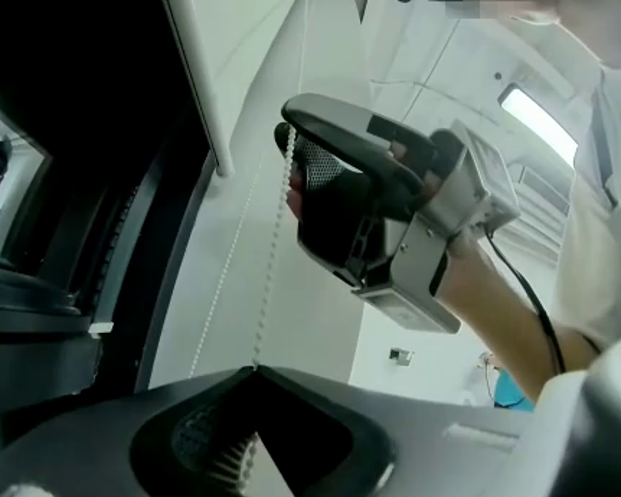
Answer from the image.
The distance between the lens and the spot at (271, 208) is two hundred seventy-six millimetres.
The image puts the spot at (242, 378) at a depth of eighty-five millimetres.
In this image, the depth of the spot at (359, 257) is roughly one hundred sixty-six millimetres.
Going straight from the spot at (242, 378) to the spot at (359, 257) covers one hundred seventeen millimetres.
